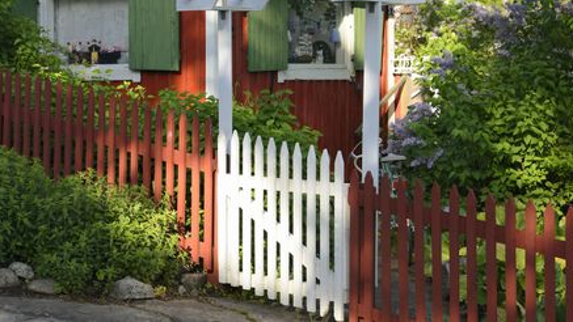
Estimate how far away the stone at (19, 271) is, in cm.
693.0
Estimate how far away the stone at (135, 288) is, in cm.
685.2
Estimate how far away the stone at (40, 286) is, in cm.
683.6
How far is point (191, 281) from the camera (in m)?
7.25
